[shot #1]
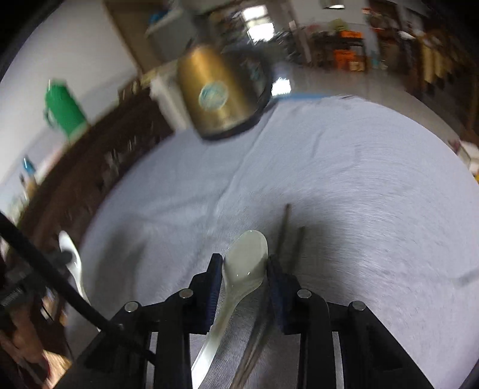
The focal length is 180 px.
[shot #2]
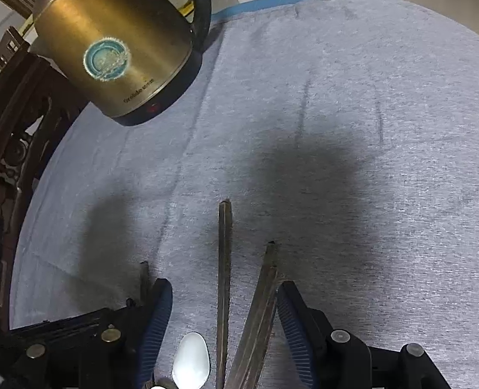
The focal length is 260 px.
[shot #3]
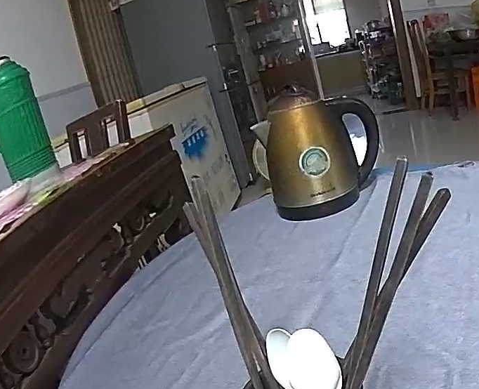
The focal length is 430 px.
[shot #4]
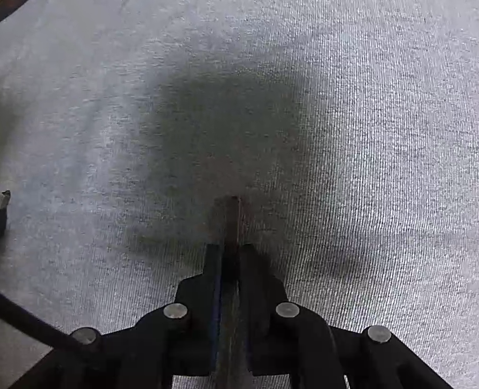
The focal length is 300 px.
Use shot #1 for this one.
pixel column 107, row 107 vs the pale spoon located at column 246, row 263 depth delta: 1112 millimetres.
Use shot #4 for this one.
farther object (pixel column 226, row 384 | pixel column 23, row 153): Pixel column 23, row 153.
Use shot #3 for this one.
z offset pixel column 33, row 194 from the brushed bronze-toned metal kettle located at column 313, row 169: 124 millimetres.
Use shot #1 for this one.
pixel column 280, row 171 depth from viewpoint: 247 millimetres.
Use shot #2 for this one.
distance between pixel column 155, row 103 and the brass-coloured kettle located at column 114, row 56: 76 millimetres.
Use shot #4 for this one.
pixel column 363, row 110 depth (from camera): 131 millimetres.
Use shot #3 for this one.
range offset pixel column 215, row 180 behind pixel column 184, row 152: 410 millimetres.
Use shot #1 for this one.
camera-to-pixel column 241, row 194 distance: 244 millimetres.
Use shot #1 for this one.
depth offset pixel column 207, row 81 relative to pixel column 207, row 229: 49 millimetres.
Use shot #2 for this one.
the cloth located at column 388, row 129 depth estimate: 172 millimetres.
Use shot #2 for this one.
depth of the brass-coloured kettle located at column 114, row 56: 217 millimetres.
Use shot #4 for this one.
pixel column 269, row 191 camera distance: 130 millimetres.
